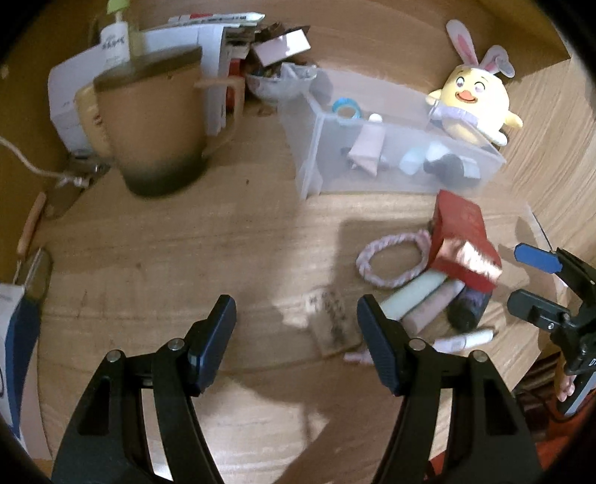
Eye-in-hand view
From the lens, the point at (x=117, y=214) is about 0.157 meters away.
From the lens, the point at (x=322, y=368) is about 0.119 meters away.
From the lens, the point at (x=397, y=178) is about 0.197 meters away.
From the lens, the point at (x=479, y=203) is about 0.243 meters away.
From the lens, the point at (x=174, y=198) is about 0.175 meters away.
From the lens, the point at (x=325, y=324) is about 0.124 meters away.
